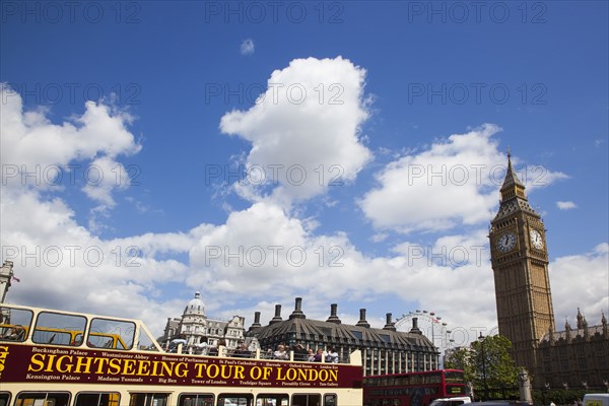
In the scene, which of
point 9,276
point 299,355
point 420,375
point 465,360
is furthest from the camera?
point 465,360

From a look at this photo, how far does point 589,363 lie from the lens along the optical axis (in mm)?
78875

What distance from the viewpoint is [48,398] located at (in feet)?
38.0

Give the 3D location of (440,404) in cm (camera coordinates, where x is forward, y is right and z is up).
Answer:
(2739, 884, -1315)

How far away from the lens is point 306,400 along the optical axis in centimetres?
1561

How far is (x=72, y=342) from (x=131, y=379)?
80.3 inches

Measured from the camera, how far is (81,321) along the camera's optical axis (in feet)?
40.5

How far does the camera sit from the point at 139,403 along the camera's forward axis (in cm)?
1287

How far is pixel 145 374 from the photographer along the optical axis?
12.9 m

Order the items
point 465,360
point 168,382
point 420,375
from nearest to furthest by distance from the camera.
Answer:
1. point 168,382
2. point 420,375
3. point 465,360

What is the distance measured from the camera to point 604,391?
7250 cm

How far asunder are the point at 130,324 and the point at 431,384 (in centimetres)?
2608

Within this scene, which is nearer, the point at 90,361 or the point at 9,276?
the point at 90,361

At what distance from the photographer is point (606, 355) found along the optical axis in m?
76.8

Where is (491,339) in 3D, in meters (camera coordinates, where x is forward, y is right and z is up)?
(60.09, 26.81, -19.55)

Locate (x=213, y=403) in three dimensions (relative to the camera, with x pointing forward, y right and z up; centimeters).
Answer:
(1397, -302, -667)

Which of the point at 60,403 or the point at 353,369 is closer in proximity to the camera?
the point at 60,403

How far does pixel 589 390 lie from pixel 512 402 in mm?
83121

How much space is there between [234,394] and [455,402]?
67.7 ft

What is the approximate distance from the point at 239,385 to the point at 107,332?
4671 millimetres

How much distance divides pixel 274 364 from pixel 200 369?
274cm

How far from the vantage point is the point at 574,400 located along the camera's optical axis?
53.6 meters
